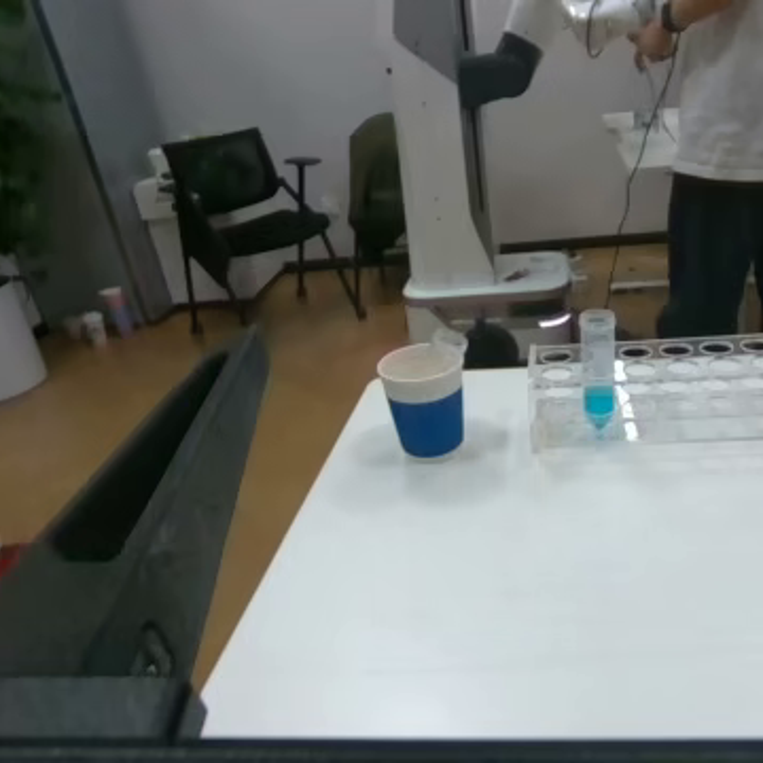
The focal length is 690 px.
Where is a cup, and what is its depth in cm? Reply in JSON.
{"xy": [420, 369], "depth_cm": 63.4}
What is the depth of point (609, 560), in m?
0.498
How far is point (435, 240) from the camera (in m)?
2.256
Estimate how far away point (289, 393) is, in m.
2.426
